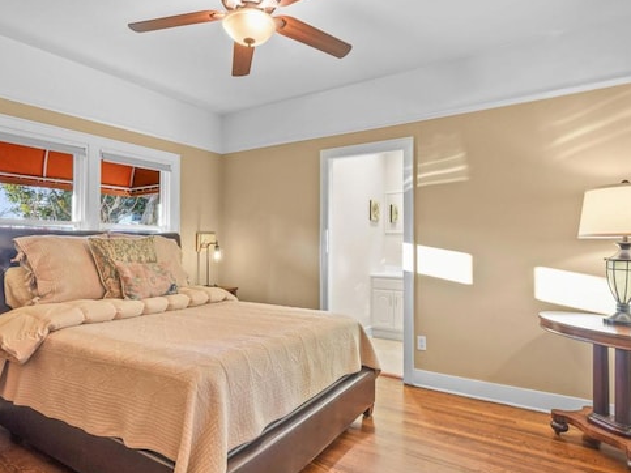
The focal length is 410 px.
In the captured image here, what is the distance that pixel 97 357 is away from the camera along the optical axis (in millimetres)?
1884

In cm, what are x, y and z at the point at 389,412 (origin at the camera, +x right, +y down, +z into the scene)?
(53, 127, 302)

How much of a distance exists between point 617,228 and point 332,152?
2.42 m

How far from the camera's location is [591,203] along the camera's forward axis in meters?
2.49

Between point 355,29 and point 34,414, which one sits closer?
point 34,414

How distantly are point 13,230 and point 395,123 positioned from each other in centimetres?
313

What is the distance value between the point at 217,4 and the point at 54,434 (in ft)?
8.58

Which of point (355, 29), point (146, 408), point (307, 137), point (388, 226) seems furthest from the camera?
point (388, 226)

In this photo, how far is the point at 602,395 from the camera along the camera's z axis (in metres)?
2.59

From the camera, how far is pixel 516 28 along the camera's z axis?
288 centimetres

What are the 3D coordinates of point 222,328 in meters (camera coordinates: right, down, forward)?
(-0.53, 0.52, 2.31)

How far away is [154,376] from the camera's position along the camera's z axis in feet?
5.45

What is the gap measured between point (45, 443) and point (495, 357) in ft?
9.92

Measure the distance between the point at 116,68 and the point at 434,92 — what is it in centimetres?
277

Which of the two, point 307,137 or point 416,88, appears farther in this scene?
point 307,137

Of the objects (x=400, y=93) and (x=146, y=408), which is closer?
(x=146, y=408)

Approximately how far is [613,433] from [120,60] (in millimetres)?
4291

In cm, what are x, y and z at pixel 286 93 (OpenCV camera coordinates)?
(-30, -147, 413)

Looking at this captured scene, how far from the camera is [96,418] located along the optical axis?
1821mm

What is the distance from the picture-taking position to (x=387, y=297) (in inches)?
207

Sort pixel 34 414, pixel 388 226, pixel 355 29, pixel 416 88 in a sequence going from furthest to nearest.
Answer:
pixel 388 226
pixel 416 88
pixel 355 29
pixel 34 414

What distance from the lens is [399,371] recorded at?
3974 mm

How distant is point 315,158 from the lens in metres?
4.19
